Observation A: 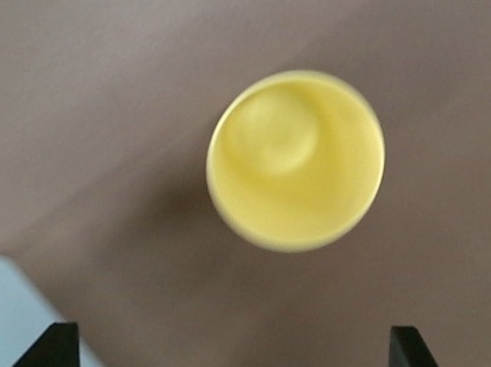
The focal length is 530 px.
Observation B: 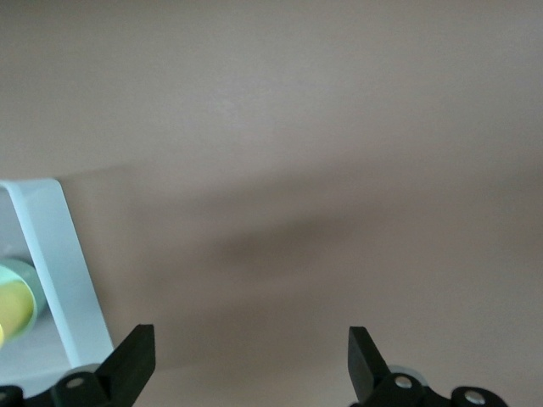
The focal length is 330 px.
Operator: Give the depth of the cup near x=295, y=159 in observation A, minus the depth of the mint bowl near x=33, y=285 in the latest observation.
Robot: -14.6 cm.
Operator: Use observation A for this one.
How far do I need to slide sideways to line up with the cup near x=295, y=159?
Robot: Right: 2.5 cm.
